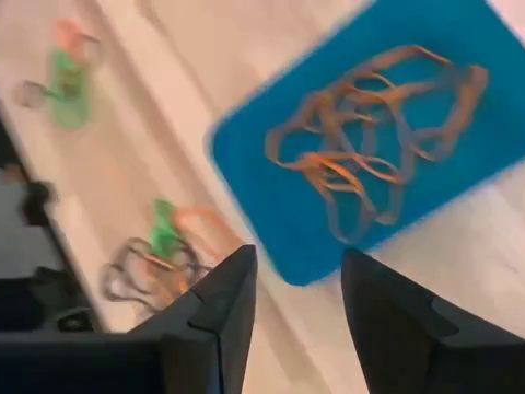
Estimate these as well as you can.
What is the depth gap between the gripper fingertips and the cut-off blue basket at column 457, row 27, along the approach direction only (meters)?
0.158 meters.
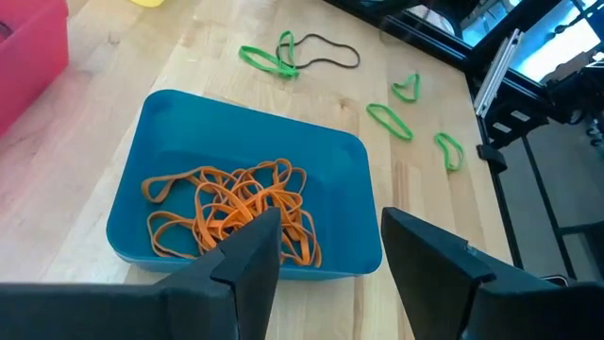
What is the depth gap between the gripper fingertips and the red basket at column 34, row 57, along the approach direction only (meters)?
0.145 meters.
